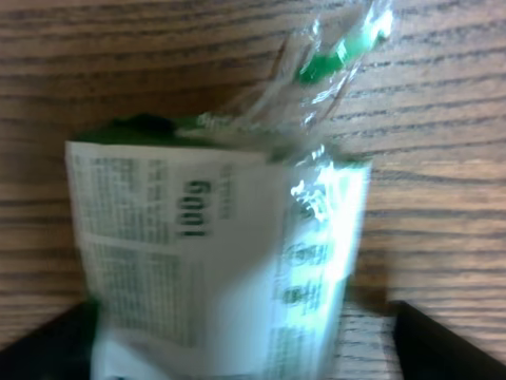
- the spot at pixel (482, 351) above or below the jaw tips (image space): below
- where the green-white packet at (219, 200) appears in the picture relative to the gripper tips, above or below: above
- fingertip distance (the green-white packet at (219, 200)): 5 cm
